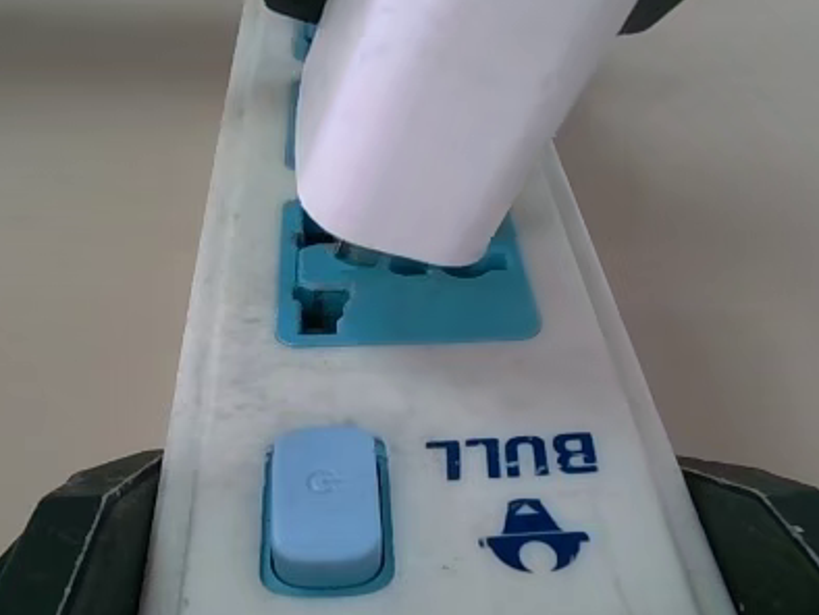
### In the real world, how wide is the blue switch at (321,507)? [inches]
Approx. 0.5 inches.

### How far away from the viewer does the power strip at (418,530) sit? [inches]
Approx. 3.1 inches.

